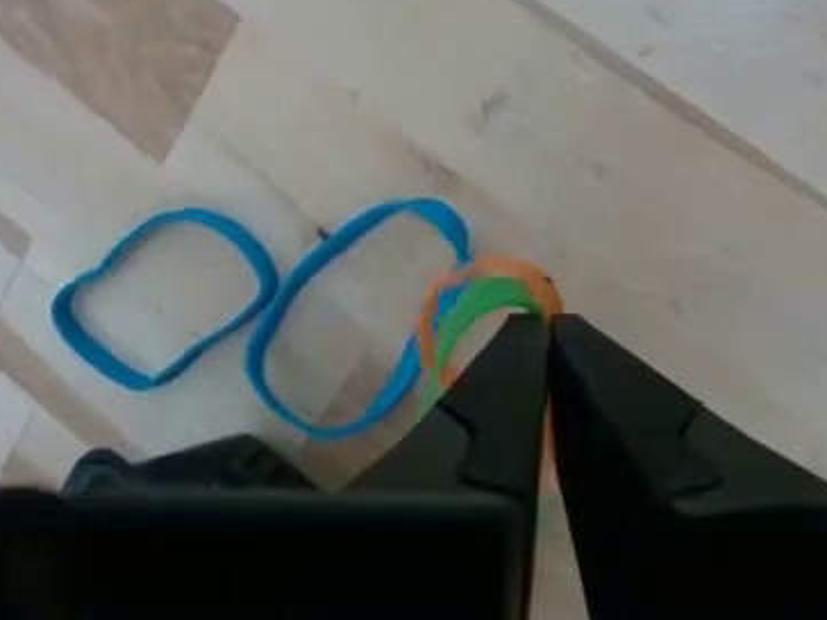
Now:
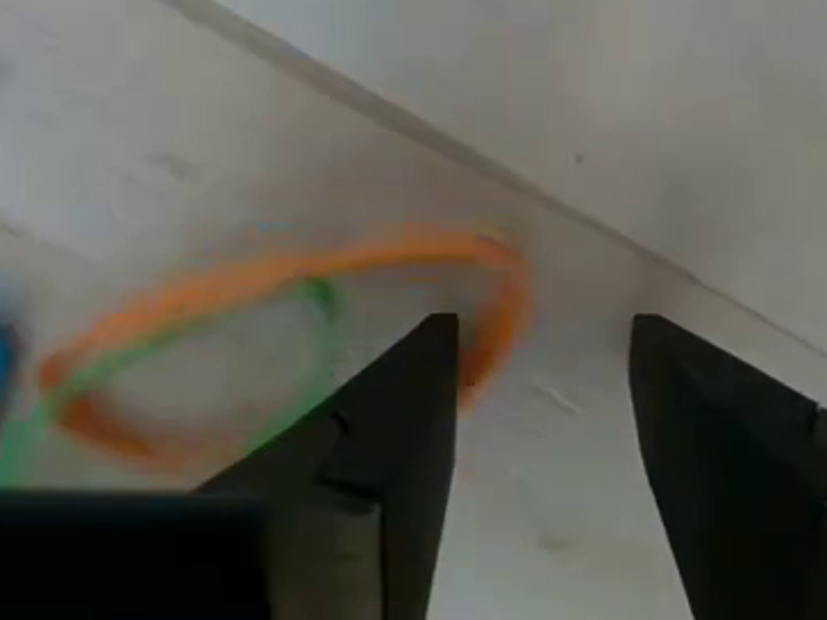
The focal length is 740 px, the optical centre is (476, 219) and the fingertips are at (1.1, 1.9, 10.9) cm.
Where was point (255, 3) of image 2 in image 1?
[664, 71]
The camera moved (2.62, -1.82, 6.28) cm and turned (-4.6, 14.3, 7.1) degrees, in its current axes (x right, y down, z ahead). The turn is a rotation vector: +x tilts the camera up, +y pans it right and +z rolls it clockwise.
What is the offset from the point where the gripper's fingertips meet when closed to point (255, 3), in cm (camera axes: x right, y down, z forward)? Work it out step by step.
In image 1: (664, 71)
Lens distortion: small
Corrected for the turn = (664, 71) rotated by (4.6, -14.3, -7.1) degrees = (455, 2)
Shift in x = 455 − 255 = 200 px
Pixels from centre = 455 − 476 = -21 px
Depth = (focal length × move right − pixels from centre × move ahead) ÷ shift = (740 × 2.62 − (-21) × 6.28) ÷ 200 = (1938.8 − (-131.88)) ÷ 200 = 2070.68 ÷ 200 = 10.4 cm
Right of the camera = (x − centre x) × depth ÷ focal length = (255 − 476) × 10.4 ÷ 740 = -3.1 cm
Down from the camera = (y − centre y) × depth ÷ focal length = (3 − 219) × 10.4 ÷ 740 = -3.0 cm
Offset = (right, down, depth) − fingertips = (-3.1, -3.0, 10.4) − (1.1, 1.9, 10.9) = (-4.2, -4.9, -0.5) cm
Between the fingers? no
